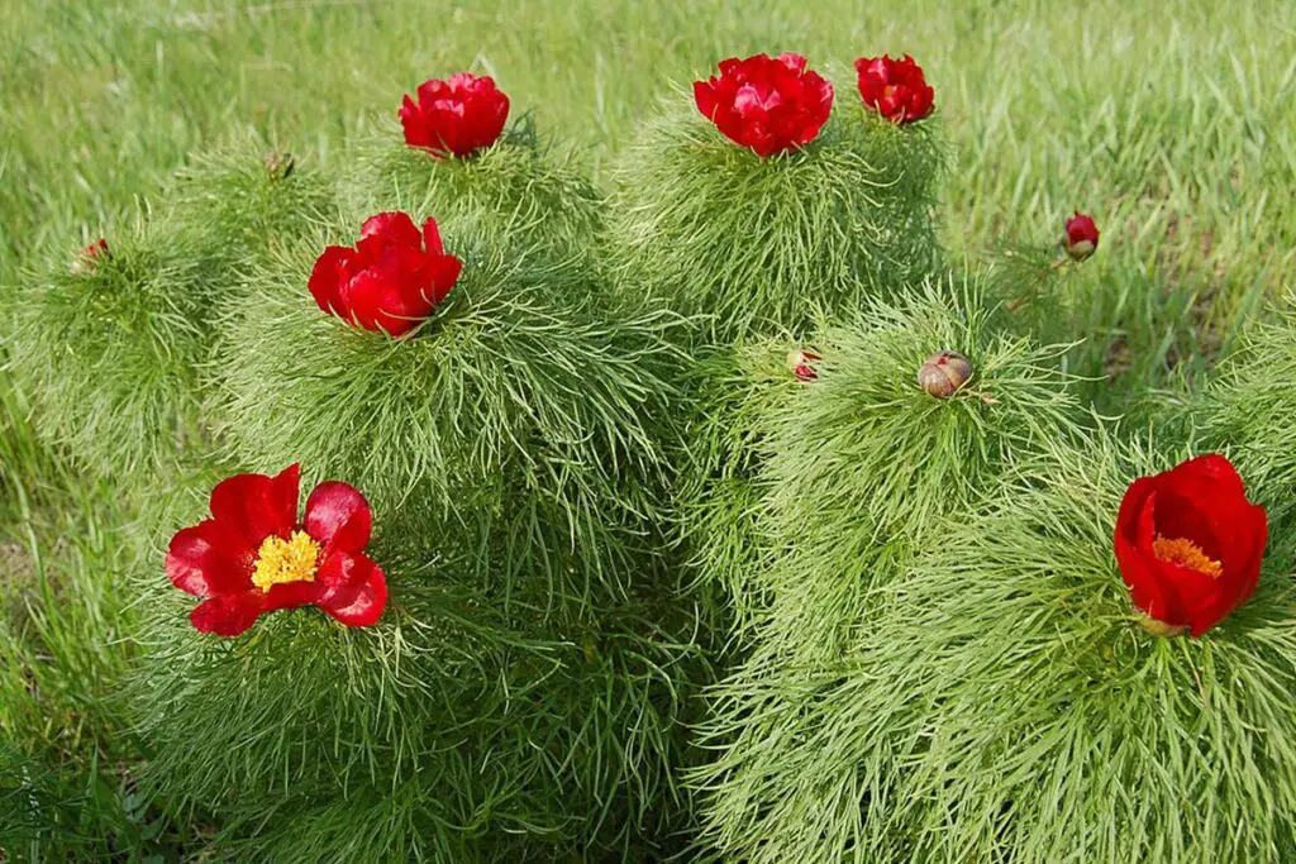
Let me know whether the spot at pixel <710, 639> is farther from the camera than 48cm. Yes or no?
Yes.

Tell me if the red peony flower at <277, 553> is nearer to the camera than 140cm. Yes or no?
Yes.

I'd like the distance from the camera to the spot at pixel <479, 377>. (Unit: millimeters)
Approx. 779mm.

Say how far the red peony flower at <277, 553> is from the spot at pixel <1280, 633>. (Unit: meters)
Approx. 0.374m.

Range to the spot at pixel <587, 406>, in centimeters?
Approx. 83.2cm.

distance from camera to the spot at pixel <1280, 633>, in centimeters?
Approx. 70.5cm.

